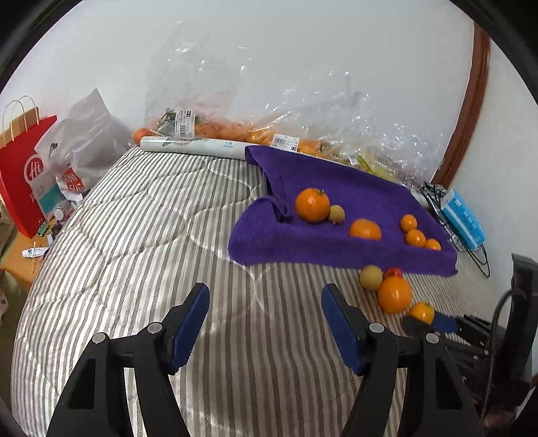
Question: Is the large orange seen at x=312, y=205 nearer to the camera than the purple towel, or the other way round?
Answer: The purple towel

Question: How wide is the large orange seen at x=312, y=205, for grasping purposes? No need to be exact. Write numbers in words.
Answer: Forty-three millimetres

